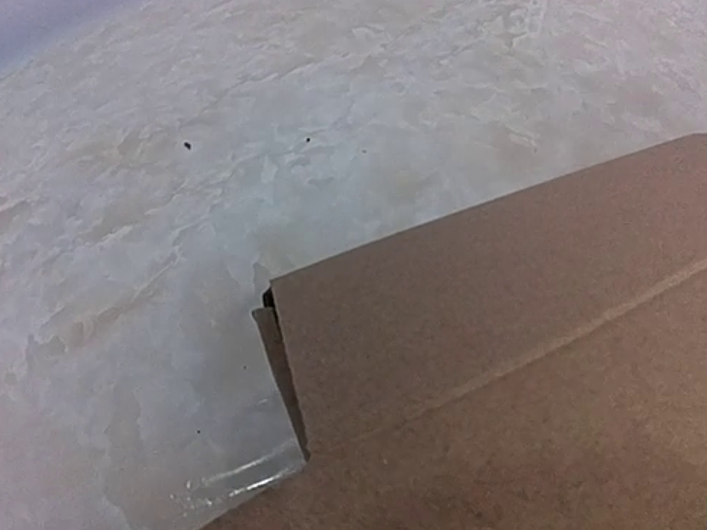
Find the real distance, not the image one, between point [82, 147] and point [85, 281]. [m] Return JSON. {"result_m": 0.106}
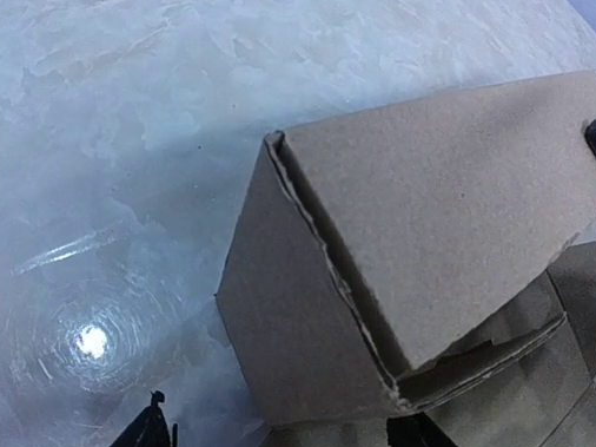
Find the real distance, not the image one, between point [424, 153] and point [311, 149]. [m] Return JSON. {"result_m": 0.026}
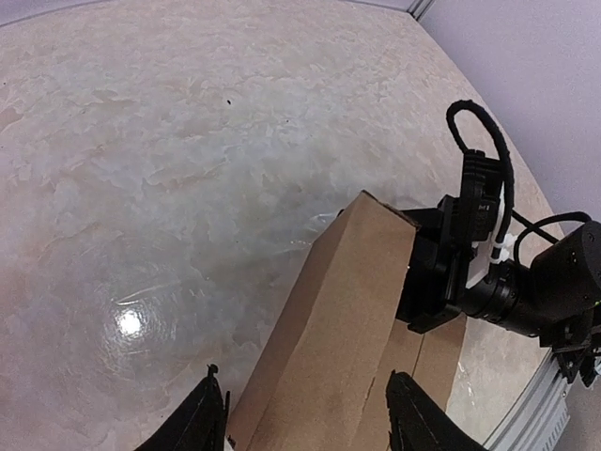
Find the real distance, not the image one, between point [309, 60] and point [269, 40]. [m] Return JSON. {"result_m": 0.062}
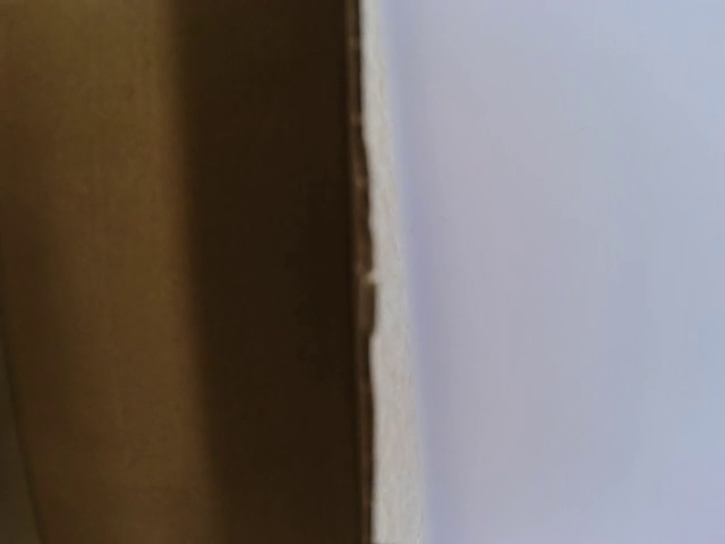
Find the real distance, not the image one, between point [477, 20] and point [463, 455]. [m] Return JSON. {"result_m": 0.443}
